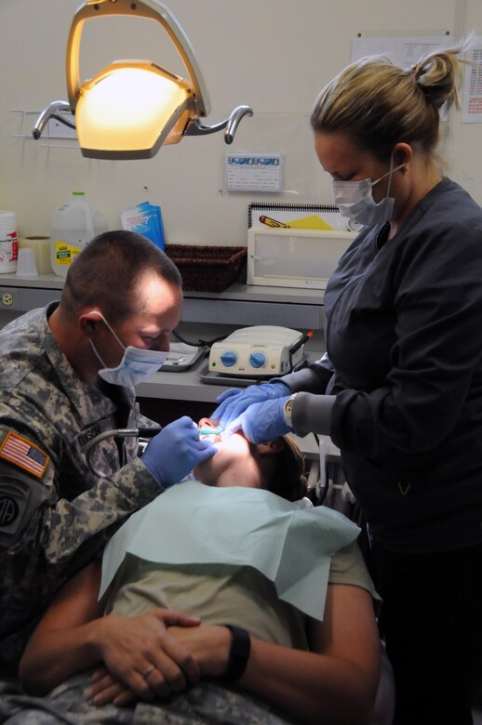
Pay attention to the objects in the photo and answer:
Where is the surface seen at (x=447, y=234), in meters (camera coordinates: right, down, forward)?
(0.38, -0.24, 1.26)

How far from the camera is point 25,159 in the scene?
3102 millimetres

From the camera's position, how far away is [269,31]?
2.77 meters

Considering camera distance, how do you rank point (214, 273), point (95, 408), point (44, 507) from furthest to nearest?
1. point (214, 273)
2. point (95, 408)
3. point (44, 507)

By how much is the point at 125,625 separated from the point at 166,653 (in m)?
0.10

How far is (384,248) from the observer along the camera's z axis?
4.64ft

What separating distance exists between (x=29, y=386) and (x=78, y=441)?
17cm

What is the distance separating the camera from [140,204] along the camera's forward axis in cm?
302

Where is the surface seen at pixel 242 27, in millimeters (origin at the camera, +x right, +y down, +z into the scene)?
(6, -1366, 2781)

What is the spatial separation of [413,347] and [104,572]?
2.37 ft

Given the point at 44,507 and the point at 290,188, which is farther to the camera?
the point at 290,188

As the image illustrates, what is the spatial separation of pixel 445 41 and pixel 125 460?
2.09m

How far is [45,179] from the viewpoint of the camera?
312 cm

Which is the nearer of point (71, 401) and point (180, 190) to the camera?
point (71, 401)

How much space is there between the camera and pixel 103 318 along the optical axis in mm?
1492

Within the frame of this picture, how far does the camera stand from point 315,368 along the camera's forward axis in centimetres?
188

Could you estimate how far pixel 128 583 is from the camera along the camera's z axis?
132 centimetres

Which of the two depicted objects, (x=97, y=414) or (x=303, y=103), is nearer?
(x=97, y=414)

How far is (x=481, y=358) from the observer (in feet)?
4.30

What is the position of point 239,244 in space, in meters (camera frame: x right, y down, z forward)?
(-0.01, -0.52, 3.04)

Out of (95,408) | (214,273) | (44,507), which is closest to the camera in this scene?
(44,507)

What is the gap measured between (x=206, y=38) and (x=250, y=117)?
0.37 metres

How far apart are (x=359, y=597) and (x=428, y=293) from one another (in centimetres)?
59
